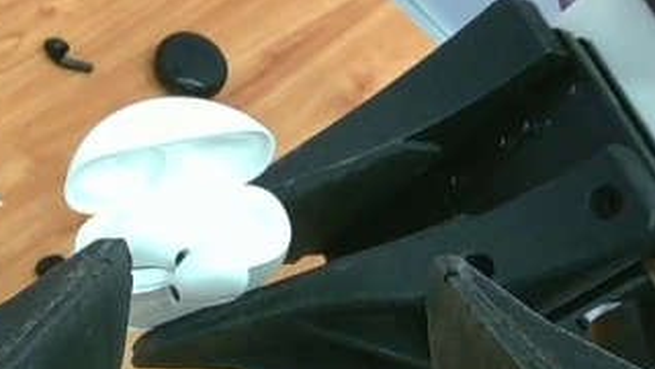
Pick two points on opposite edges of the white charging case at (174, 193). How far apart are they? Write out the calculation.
Physical span ≈ 4.6 cm
Endpoints: (156, 99), (196, 308)
Span in the image = √((196 - 156)² + (308 - 99)²) = 213 px
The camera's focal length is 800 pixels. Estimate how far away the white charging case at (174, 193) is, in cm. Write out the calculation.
Distance = focal length · physical span / span in the image = 800 · 4.6 / 213 = 17.3 cm
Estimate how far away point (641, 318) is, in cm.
30.2
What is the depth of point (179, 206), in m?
0.168
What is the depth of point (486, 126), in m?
0.211
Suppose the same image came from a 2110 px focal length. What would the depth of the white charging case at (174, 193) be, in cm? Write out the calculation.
Distance = focal length · physical span / span in the image = 2110 · 4.6 / 213 = 45.6 cm
